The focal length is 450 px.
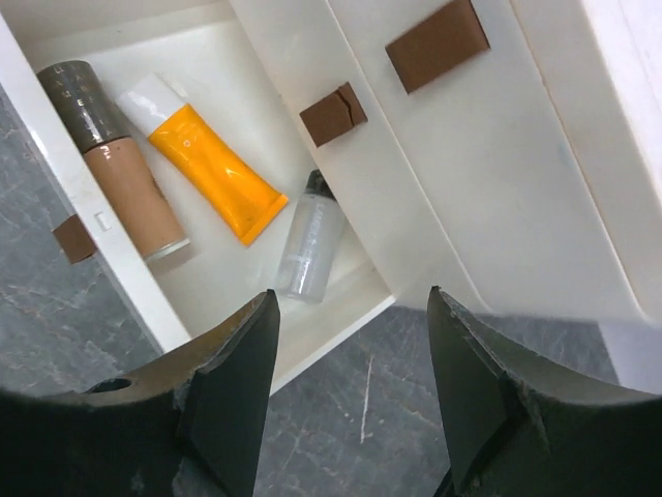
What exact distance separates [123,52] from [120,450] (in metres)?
0.30

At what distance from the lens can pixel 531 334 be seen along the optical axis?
1.510 feet

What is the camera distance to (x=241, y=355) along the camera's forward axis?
10.1 centimetres

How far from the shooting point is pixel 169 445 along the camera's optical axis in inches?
2.54

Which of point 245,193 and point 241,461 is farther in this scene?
point 245,193

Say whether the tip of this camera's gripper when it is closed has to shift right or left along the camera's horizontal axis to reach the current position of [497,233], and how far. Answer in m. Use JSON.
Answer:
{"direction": "right", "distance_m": 0.064}

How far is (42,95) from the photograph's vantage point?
0.21m

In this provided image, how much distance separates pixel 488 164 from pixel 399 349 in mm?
240

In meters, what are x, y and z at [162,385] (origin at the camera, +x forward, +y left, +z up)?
(0.074, 0.027, -0.022)

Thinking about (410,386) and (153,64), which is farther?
(410,386)

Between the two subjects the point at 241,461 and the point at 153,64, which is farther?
the point at 153,64

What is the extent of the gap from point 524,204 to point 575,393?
0.12m

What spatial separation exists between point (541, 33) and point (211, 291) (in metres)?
0.24

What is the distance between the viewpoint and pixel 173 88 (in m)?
0.30

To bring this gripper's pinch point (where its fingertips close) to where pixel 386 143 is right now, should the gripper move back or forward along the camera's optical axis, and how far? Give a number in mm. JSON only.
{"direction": "forward", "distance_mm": 62}

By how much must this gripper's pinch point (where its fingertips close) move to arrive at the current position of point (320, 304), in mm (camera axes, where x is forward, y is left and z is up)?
(180, 15, -24)

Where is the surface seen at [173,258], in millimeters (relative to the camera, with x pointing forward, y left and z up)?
(293, 100, -6)

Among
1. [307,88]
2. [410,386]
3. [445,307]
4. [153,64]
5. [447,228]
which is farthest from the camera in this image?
[410,386]

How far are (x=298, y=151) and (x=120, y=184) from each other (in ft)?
0.42

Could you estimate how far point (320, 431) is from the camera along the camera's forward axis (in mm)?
341

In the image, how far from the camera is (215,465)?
0.275 feet

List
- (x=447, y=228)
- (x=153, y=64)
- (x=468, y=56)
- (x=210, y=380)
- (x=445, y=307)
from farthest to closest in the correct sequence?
(x=153, y=64) → (x=447, y=228) → (x=468, y=56) → (x=445, y=307) → (x=210, y=380)

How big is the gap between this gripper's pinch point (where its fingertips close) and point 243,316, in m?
0.04

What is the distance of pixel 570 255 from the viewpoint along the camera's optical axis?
0.17 meters

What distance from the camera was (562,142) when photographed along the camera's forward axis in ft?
0.47

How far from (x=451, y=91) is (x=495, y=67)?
2.1 cm

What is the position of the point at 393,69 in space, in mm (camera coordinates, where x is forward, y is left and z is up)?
(184, -26, 74)
